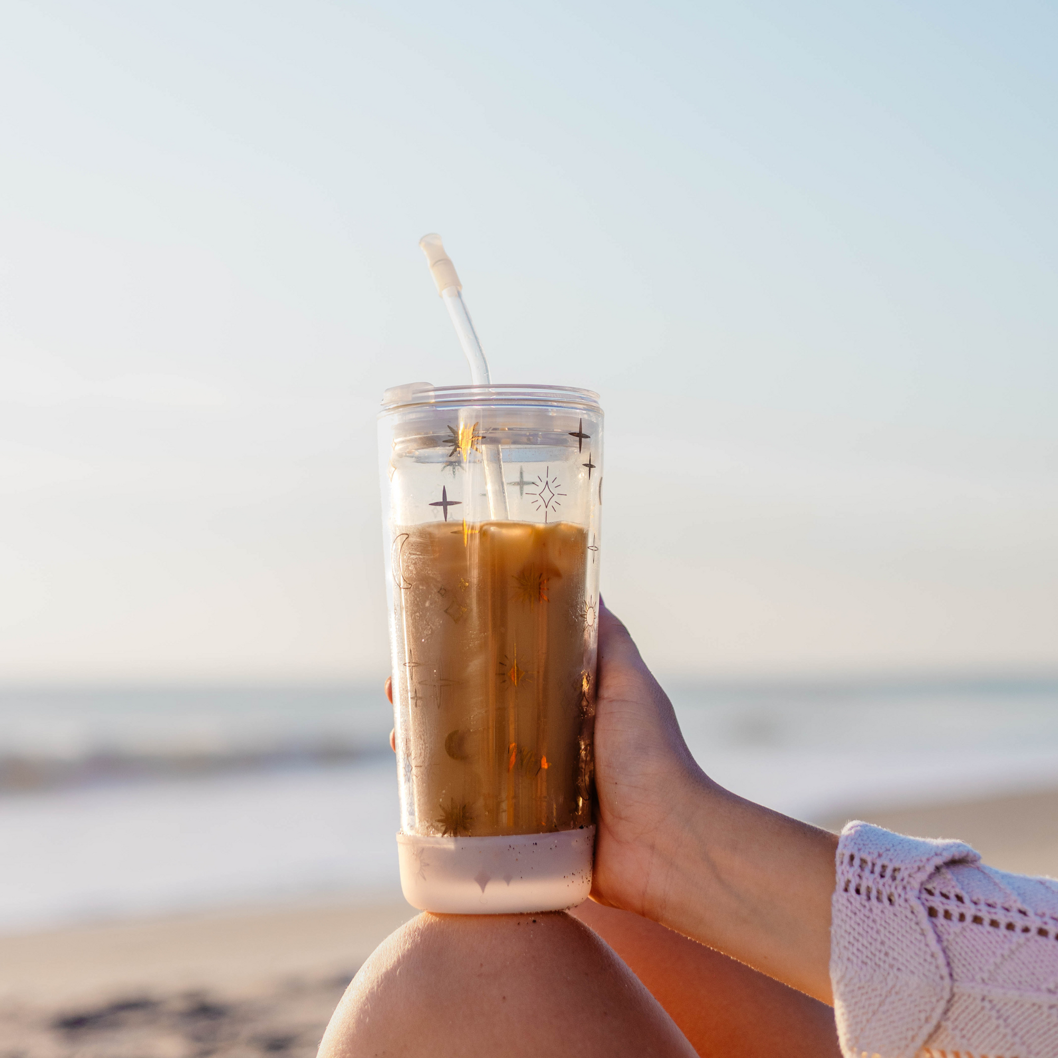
> Estimate how far from the lens the cream silicone cup base near [496, 873] is. Give it in m. Format: JSON
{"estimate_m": 0.536}
> Tell me how far it is between the glass tumbler near [493, 641] and the cream silicone cup base near [496, 873]. Give it in m. Format: JSON
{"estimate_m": 0.074}
> I want to know how far the white straw near [472, 357] is from the camera. Give it in m. Format: JSON
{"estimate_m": 0.577}
> Give an estimate of the distance between the white straw near [472, 357] and point [452, 814]. Give it in m. Format: JSON
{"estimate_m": 0.155}
> Would you say the glass tumbler near [493, 641] sits under 1.1 m away from the camera? Format: JSON
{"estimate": true}
> More than 0.2 m between the camera and point [452, 814]? Format: JSON
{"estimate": true}
